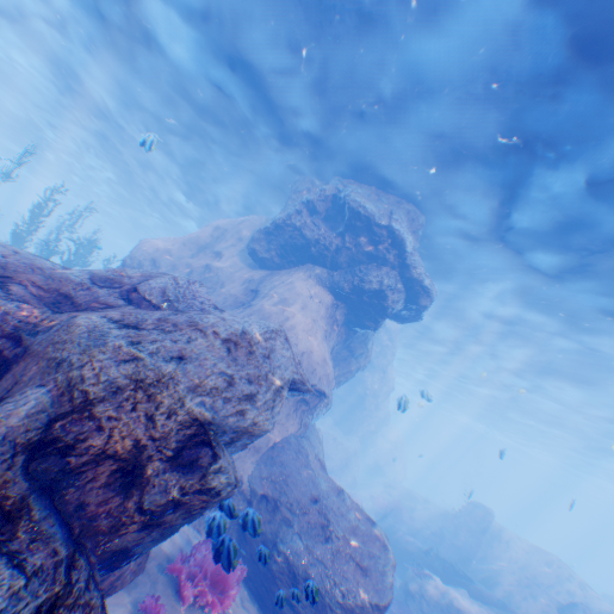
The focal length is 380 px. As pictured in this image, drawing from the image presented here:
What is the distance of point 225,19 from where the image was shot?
422 inches

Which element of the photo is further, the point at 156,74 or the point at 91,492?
the point at 156,74

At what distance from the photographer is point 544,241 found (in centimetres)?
1261

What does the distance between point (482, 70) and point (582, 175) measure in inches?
154

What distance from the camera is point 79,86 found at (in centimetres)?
1903

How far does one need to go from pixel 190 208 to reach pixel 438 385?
32934 millimetres

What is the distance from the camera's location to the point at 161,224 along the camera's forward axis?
37.6 meters

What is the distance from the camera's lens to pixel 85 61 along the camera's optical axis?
1656 centimetres

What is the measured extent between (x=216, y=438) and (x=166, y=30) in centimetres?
1357

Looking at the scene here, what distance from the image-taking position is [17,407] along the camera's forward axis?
3.13 m

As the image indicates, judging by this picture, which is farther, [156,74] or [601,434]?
[601,434]

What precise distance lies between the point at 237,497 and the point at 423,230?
12017 mm

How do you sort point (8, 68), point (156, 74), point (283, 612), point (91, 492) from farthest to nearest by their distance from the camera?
point (8, 68) > point (156, 74) > point (283, 612) > point (91, 492)

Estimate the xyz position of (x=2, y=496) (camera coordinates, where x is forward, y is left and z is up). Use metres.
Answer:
(2.91, 2.22, -1.38)

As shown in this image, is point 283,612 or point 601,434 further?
point 601,434

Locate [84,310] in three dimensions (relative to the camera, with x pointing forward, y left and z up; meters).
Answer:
(5.15, 2.94, -0.04)

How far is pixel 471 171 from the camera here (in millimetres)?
11341

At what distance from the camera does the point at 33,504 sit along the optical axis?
309 cm

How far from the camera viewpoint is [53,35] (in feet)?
52.2

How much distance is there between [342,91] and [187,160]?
40.8 feet

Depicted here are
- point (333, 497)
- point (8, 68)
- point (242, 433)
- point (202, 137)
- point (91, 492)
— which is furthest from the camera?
point (8, 68)

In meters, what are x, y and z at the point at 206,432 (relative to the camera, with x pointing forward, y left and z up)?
(4.18, 1.07, -1.34)

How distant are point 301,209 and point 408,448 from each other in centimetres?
5764
